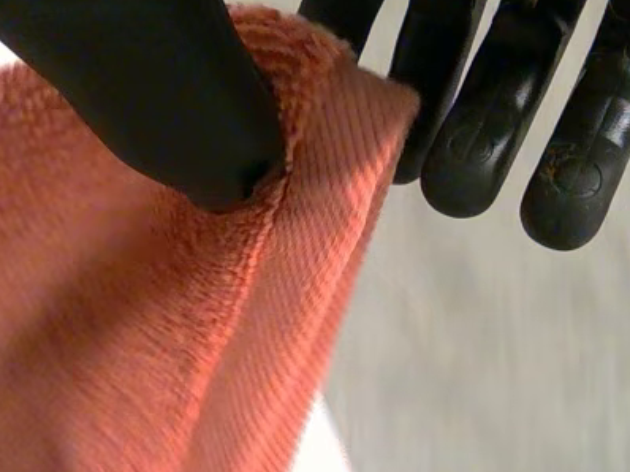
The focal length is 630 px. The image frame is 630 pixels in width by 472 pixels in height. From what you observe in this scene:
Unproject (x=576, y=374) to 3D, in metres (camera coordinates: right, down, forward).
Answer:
(0.225, 0.119, 0.517)

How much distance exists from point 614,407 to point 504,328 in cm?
11.4

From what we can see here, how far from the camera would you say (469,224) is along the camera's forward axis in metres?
0.532

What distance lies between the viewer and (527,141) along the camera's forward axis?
19.99 inches

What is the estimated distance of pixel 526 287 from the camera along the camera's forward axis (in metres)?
0.523

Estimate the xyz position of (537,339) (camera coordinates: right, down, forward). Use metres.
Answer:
(0.192, 0.090, 0.525)

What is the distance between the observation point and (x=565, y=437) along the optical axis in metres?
0.527

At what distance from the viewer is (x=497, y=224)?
1.721 feet

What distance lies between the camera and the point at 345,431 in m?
0.594

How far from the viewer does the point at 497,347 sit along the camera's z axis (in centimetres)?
53.7

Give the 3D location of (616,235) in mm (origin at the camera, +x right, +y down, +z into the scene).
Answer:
(248, -1, 493)

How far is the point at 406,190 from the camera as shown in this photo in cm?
54.8

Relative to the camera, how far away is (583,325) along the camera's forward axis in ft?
1.675
